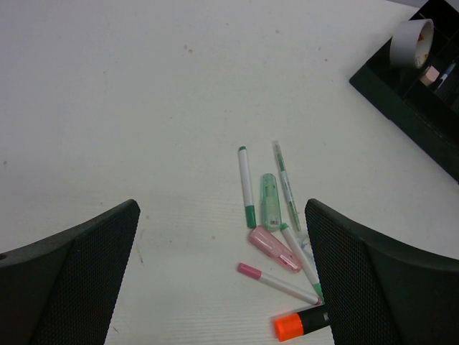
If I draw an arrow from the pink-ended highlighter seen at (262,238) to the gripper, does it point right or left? Left
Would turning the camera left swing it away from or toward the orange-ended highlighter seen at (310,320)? Away from
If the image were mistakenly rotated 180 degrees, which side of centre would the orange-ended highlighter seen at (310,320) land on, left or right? Left
